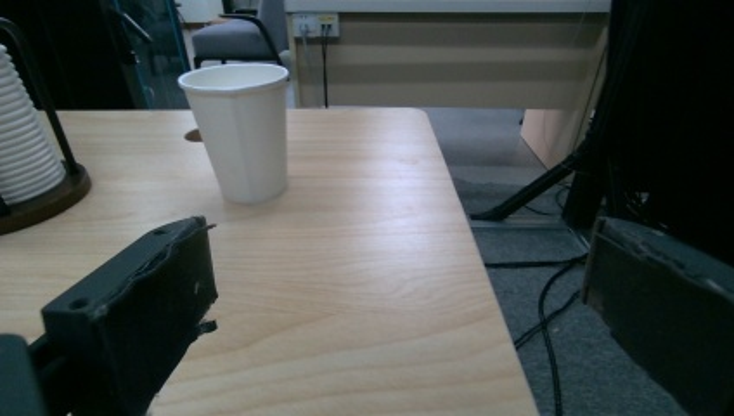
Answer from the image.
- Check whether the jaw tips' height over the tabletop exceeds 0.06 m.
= Yes
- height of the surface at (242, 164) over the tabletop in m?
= 0.035
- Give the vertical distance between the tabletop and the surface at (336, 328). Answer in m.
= 0.000
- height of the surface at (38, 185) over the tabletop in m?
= 0.018
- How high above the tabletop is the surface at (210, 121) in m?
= 0.068
